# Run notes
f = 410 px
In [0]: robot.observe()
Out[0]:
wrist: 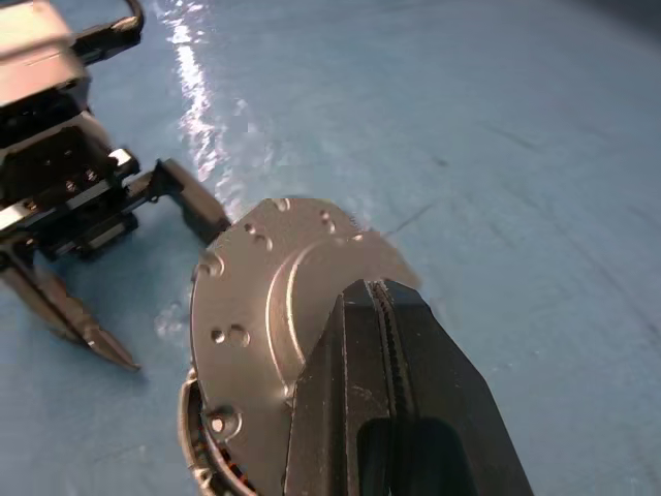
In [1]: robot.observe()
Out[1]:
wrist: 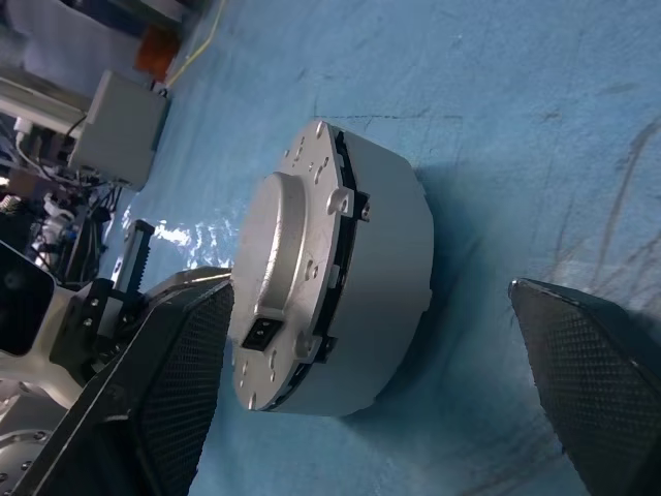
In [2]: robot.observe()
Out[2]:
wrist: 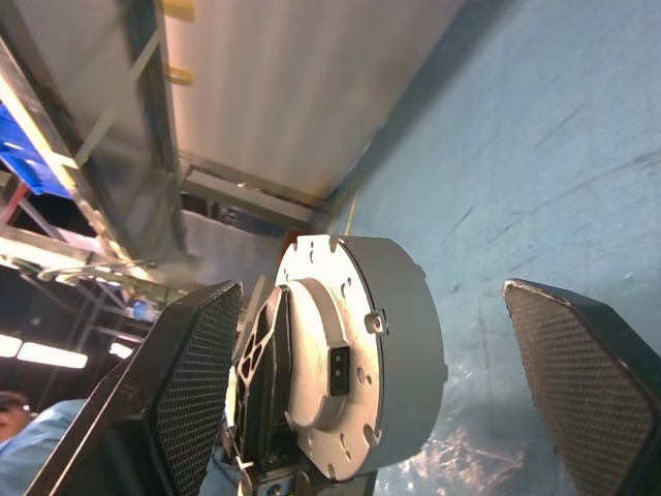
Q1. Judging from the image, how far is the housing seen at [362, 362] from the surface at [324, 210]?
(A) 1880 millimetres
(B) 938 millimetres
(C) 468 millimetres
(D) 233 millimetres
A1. (B)

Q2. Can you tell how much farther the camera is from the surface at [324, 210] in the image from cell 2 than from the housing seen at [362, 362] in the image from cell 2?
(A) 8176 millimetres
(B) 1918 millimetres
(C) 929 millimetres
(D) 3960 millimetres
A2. (C)

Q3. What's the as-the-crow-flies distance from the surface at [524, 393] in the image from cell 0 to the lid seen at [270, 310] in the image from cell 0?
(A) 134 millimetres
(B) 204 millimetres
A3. (A)

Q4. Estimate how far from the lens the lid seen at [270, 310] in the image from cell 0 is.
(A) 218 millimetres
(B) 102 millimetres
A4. (B)

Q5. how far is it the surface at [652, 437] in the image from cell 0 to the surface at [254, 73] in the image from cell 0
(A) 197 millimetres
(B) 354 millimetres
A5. (B)

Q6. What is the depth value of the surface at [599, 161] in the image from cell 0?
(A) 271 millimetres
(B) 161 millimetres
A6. (A)

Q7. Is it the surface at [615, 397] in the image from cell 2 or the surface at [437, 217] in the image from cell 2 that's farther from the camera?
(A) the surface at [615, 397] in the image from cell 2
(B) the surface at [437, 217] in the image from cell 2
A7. (B)

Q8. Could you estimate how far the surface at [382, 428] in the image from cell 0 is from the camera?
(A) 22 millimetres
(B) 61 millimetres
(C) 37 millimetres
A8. (B)

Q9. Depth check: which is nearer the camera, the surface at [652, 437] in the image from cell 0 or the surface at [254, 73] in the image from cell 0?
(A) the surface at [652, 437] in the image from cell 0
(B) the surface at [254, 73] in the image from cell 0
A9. (A)

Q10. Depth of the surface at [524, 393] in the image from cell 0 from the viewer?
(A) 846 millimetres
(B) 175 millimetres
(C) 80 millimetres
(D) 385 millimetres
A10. (B)

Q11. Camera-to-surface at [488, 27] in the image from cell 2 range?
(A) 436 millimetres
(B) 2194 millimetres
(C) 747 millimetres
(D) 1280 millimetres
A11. (A)

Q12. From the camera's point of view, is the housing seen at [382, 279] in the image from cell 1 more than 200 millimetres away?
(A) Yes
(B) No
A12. (B)

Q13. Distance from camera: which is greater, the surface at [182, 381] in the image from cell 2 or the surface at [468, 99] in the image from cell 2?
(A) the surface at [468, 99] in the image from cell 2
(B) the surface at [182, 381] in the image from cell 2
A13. (A)

